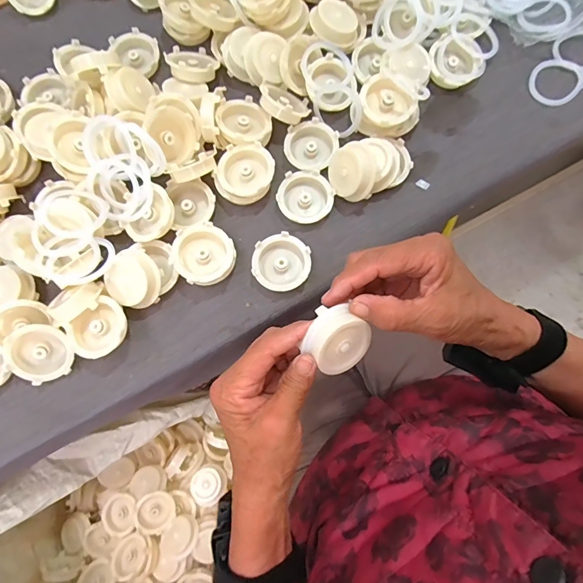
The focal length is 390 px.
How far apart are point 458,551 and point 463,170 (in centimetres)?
37.5

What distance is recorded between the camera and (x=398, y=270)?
0.276m

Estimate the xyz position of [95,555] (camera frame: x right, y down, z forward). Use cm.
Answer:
(-29.9, 40.2, 59.6)

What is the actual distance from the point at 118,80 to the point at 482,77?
0.400 meters

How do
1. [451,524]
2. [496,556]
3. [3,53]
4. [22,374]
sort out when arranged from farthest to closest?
[3,53]
[22,374]
[451,524]
[496,556]

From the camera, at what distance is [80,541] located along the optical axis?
610 mm

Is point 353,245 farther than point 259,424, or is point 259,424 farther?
point 353,245

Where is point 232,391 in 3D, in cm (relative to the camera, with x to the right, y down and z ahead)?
(-4.1, 6.9, 27.1)

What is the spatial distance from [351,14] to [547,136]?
261 mm

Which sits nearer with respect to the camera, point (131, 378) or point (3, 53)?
point (131, 378)

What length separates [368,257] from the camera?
0.279 m

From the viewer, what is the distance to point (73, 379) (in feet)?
1.288

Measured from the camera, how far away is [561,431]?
27.5 cm

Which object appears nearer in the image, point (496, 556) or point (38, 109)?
point (496, 556)

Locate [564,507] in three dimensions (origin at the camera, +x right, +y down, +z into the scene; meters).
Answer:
(0.139, 0.111, 0.199)

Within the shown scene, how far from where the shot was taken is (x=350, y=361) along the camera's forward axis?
0.957 feet

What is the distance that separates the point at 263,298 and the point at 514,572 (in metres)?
0.283

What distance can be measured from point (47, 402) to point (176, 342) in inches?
5.50

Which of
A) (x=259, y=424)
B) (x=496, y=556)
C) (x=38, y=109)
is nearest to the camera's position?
(x=496, y=556)

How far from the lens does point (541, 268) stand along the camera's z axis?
114.6 cm

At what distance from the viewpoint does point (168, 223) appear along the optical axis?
0.387 m

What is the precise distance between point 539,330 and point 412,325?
10.7 cm

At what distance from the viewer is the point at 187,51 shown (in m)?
0.460
